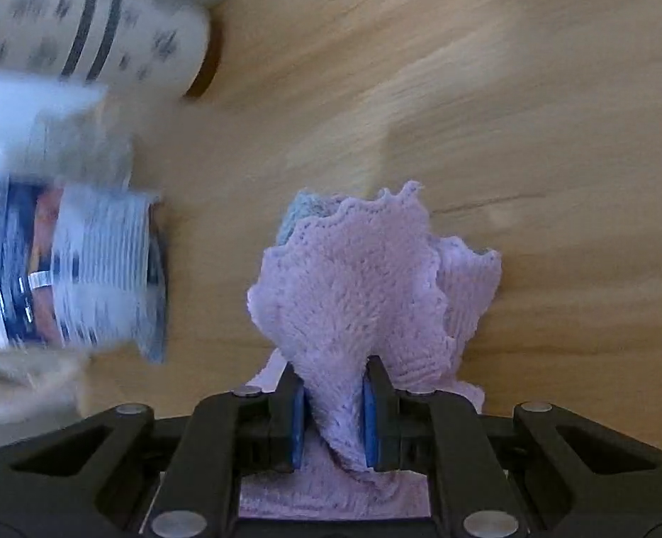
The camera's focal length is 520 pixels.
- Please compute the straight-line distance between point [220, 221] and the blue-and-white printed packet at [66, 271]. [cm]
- 12.5 centimeters
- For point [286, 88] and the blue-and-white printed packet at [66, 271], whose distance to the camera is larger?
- the blue-and-white printed packet at [66, 271]
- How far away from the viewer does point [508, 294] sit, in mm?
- 189 millimeters
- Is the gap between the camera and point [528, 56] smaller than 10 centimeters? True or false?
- false
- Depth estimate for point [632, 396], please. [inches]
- 6.0 inches
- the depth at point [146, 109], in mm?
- 421 millimeters
